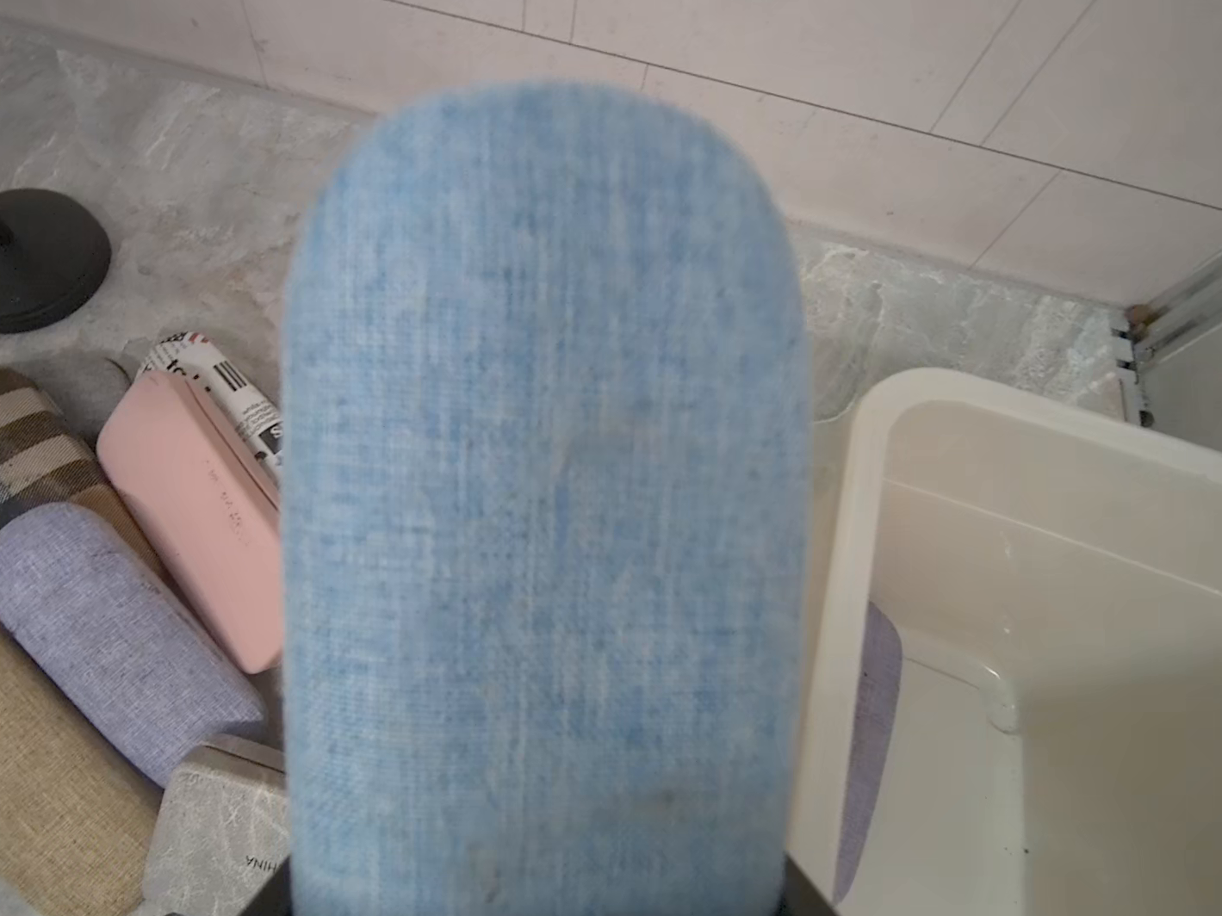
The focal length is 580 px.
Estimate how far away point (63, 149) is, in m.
0.479
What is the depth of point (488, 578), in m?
0.062
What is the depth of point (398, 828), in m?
0.064
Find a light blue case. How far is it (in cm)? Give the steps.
Location: (542, 523)
Endpoints: (283, 541), (807, 541)
Size in pixels = 807 - 283 = 524 px
Physical size ≈ 5.9 cm
Distance = focal length · physical size / size in pixels = 580 · 5.9 / 524 = 6.5 cm
